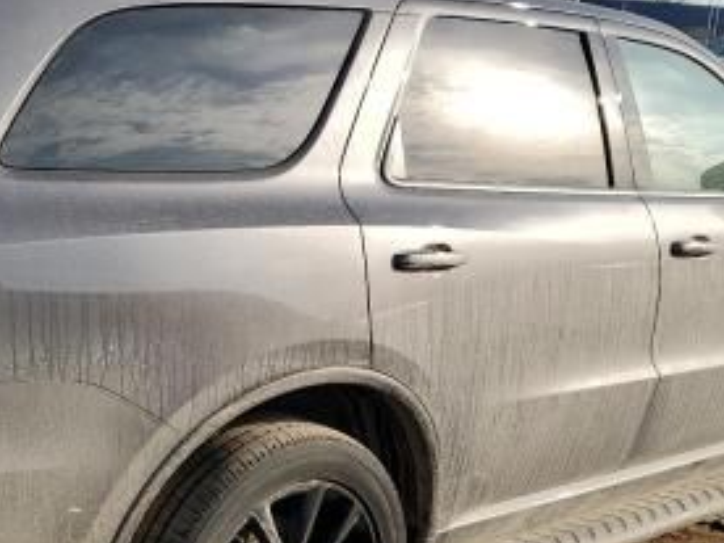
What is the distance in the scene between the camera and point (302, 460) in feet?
9.68

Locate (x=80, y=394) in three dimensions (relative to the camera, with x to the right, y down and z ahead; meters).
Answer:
(-0.54, 0.24, 2.56)

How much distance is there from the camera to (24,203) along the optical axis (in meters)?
2.53

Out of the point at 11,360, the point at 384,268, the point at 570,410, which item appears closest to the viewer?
the point at 11,360

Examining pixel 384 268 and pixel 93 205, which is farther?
pixel 384 268

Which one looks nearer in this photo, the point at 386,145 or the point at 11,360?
the point at 11,360

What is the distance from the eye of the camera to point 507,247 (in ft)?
11.2

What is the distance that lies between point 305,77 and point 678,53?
160 centimetres

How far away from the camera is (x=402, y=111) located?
3.29m

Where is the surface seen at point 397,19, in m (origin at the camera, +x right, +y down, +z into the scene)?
(0.09, -0.62, 3.33)

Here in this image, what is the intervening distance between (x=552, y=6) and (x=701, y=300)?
982 millimetres

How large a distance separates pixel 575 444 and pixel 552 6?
1.23m

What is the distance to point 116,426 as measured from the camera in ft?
8.61

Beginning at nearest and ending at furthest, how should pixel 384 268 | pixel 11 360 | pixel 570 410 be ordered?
pixel 11 360, pixel 384 268, pixel 570 410

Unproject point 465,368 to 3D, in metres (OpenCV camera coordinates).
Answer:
(0.26, 0.24, 3.33)

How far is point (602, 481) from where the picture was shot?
3908 millimetres

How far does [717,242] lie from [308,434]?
1693 mm

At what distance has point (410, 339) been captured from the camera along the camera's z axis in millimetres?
3166

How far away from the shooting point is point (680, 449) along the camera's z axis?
421 centimetres

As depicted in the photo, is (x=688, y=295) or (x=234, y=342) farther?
(x=688, y=295)

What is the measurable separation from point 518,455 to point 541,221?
62 cm

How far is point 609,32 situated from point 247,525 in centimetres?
189

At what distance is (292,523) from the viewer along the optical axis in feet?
10.1
